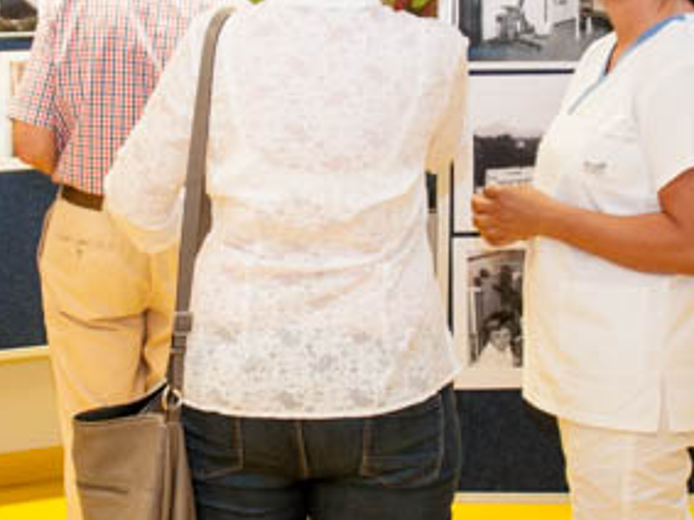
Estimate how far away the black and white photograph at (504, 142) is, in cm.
278.9
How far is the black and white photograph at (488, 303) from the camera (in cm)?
283.2
